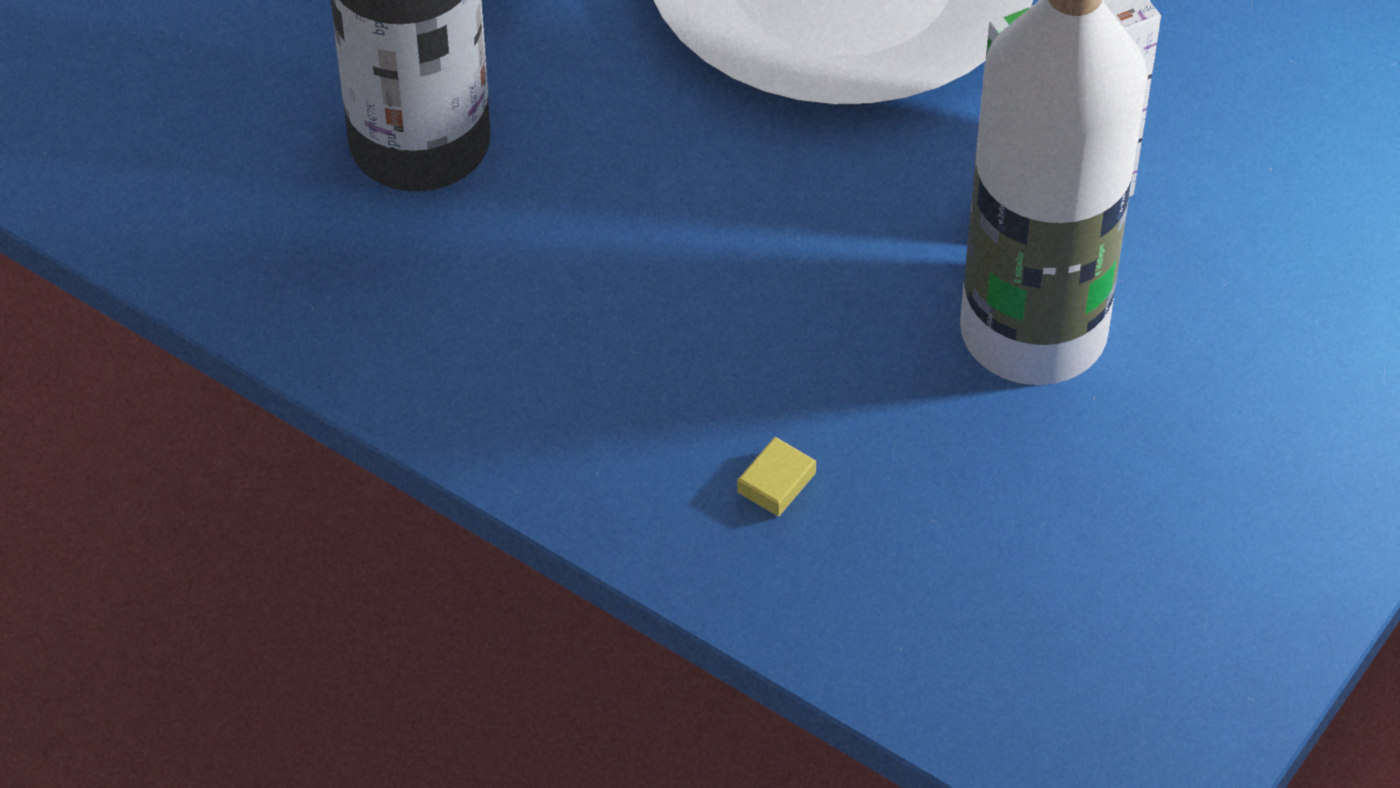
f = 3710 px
Guess how far the block @ (776,476) is from the lens. 2.13 meters.
I'd like the distance from the camera to pixel (135,180). 2.27 meters.
What's the depth to pixel (1019,347)? 2.16 meters.
From where this photo was taken, how far away is pixel (854,65)? 2.31 meters.
Quick one: depth of pixel (33,701)? 3.09 meters.
How distant is pixel (1064,361) from the block @ (776,476)? 0.19 meters.
dist pixel (1039,333) to pixel (135,180)? 0.56 meters.
How far does the camera sit from pixel (1039,333)? 2.14 meters.
